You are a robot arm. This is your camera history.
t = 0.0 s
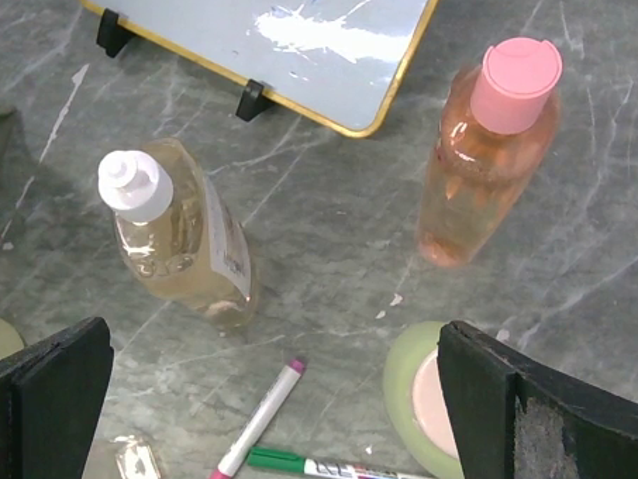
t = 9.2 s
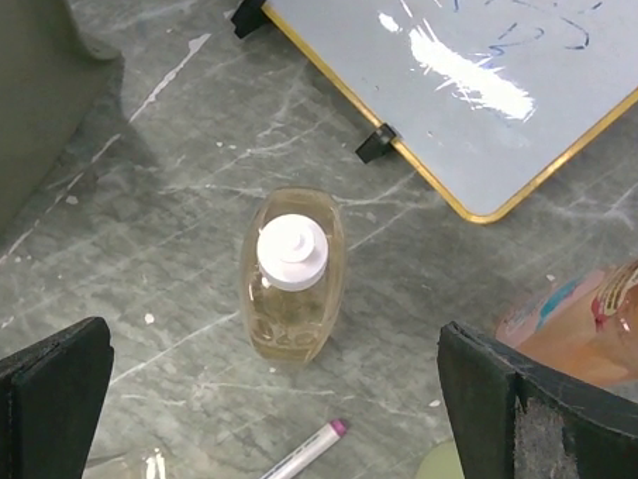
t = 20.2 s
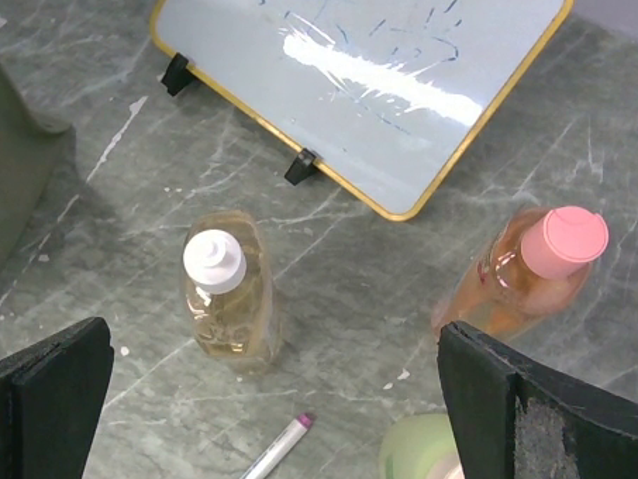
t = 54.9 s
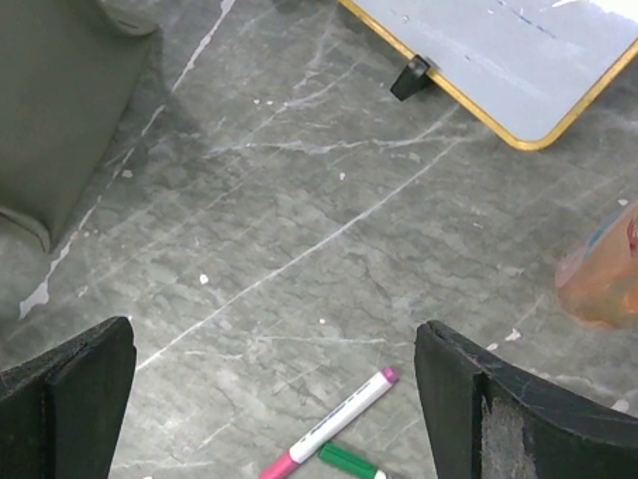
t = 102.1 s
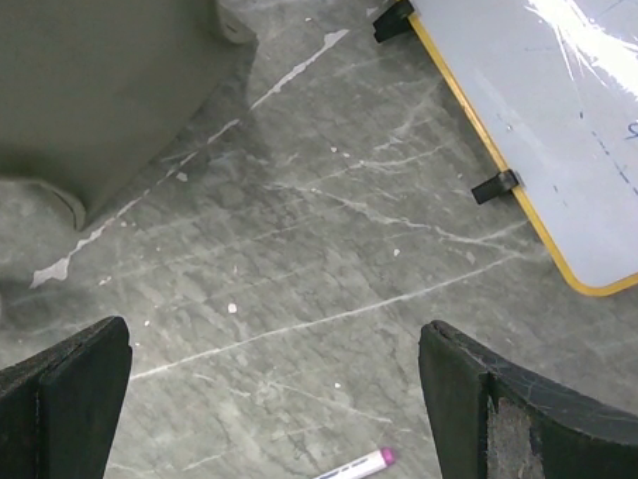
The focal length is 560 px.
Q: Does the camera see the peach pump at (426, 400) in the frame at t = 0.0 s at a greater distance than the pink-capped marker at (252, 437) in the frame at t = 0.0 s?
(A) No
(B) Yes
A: (A) No
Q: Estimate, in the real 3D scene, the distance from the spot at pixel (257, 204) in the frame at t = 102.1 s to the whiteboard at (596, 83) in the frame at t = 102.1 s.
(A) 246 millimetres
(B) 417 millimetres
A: (A) 246 millimetres
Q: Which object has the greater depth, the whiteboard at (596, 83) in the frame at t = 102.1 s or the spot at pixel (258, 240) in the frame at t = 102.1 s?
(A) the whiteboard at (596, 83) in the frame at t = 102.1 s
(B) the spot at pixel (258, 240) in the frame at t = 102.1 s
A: (B) the spot at pixel (258, 240) in the frame at t = 102.1 s
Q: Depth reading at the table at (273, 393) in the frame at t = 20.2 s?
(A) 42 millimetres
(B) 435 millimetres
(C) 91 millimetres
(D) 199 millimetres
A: (B) 435 millimetres
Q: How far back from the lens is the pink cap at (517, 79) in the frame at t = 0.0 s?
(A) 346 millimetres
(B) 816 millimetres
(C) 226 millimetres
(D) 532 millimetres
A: (C) 226 millimetres
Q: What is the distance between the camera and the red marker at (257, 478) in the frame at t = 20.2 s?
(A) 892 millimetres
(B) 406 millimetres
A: (B) 406 millimetres
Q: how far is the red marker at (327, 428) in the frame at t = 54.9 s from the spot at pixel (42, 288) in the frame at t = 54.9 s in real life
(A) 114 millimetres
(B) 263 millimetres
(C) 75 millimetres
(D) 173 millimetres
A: (B) 263 millimetres
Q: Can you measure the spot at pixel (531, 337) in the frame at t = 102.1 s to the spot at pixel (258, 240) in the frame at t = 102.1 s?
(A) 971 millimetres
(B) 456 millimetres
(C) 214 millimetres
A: (C) 214 millimetres
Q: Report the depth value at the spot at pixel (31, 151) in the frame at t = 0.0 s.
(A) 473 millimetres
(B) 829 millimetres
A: (A) 473 millimetres
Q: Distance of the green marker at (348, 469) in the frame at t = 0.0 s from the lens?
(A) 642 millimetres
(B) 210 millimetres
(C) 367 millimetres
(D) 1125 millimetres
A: (C) 367 millimetres
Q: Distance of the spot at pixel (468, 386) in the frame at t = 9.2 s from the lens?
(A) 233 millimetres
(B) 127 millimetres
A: (B) 127 millimetres
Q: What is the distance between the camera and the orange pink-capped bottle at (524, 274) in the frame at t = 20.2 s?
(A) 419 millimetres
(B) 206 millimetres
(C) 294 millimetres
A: (C) 294 millimetres
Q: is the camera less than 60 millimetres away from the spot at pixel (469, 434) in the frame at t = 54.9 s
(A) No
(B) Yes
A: (A) No
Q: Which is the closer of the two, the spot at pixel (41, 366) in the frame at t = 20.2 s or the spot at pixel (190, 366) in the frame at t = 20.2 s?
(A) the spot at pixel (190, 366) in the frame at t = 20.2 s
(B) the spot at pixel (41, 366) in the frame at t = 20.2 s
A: (B) the spot at pixel (41, 366) in the frame at t = 20.2 s
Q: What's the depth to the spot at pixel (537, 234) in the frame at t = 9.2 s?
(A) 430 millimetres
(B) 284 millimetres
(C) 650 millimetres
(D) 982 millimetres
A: (A) 430 millimetres
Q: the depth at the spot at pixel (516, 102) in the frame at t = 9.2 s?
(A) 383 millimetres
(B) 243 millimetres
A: (A) 383 millimetres
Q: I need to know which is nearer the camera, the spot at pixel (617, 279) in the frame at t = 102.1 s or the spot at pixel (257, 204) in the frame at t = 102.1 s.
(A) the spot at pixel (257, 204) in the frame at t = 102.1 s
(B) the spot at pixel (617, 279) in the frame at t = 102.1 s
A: (B) the spot at pixel (617, 279) in the frame at t = 102.1 s
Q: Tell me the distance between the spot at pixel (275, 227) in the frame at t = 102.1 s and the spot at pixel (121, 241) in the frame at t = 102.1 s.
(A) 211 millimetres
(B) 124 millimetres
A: (B) 124 millimetres
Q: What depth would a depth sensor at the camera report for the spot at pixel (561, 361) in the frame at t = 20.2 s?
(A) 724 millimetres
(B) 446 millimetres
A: (B) 446 millimetres
